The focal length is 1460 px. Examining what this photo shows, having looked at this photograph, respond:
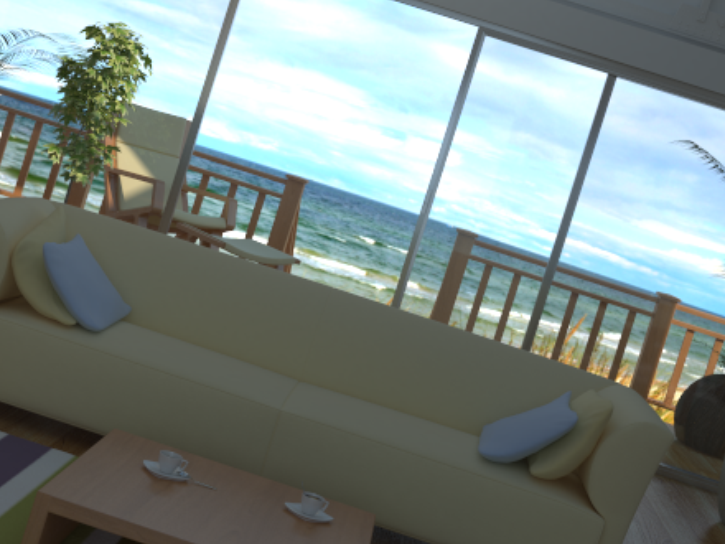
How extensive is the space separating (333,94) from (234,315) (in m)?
9.13

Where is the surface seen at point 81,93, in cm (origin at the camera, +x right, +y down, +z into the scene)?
(-138, -88, 715)

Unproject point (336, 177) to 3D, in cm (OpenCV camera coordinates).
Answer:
(-25, -94, 1437)

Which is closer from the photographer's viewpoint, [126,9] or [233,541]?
[233,541]

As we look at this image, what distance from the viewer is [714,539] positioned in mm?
6558

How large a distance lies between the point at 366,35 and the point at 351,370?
30.5 ft

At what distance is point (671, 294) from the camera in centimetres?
773

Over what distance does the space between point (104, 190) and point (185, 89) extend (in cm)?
70

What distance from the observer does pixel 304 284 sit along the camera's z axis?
5.48 m

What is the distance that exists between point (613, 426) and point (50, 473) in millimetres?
1779

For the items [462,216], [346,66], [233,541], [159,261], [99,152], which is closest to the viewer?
[233,541]

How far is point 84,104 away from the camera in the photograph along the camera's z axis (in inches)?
280

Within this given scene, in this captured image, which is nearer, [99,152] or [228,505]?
[228,505]

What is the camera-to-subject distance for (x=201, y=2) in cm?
780

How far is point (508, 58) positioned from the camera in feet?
25.2

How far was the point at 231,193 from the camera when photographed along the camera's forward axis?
986 cm

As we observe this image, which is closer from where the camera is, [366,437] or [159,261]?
[366,437]

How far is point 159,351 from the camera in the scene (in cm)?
485

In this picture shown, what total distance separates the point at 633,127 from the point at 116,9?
285 centimetres

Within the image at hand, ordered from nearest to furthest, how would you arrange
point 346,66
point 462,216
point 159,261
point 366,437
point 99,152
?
point 366,437 < point 159,261 < point 99,152 < point 462,216 < point 346,66

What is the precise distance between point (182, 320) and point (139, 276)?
0.75 feet

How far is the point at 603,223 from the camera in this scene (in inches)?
304

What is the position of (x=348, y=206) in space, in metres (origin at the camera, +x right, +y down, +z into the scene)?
(-0.14, -0.65, 14.40)
